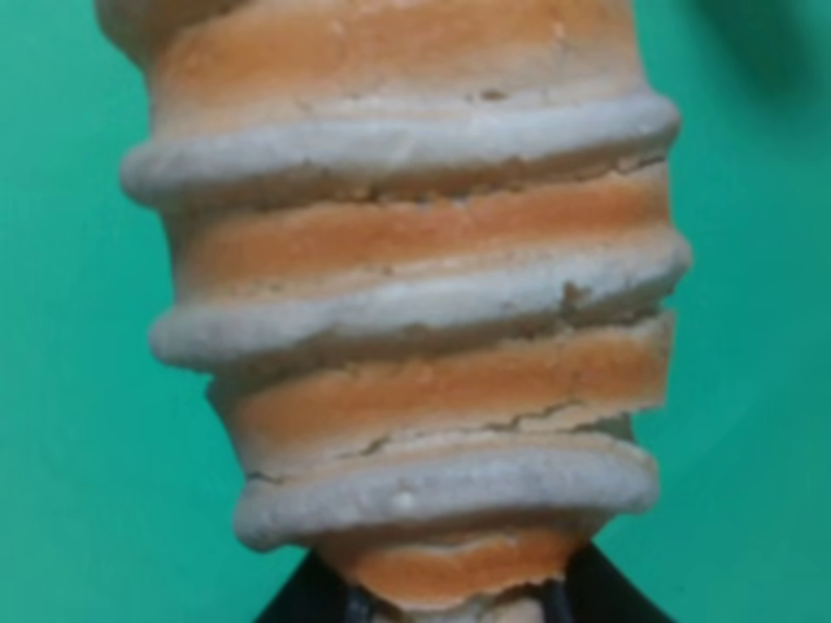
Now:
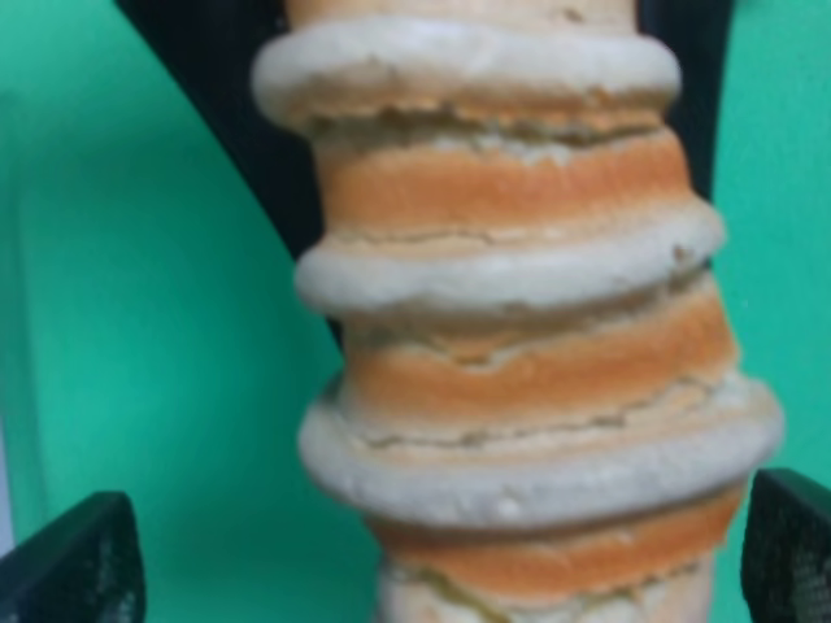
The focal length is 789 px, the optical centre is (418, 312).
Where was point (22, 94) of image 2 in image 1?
out of view
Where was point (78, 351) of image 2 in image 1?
out of view
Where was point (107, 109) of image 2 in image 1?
out of view
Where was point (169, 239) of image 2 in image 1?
out of view
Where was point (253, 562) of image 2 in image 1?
out of view
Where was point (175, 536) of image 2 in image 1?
out of view
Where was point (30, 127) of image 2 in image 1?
out of view
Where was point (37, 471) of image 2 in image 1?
out of view
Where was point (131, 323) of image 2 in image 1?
out of view
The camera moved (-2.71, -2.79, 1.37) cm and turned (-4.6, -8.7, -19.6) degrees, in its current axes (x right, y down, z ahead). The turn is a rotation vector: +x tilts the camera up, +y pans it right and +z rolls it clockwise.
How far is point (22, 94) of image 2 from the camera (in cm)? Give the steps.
In image 1: out of view, so can't triangulate
Depth ~ 29.7 cm
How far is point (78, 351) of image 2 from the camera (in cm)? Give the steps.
In image 1: out of view, so can't triangulate
Depth ~ 29.1 cm
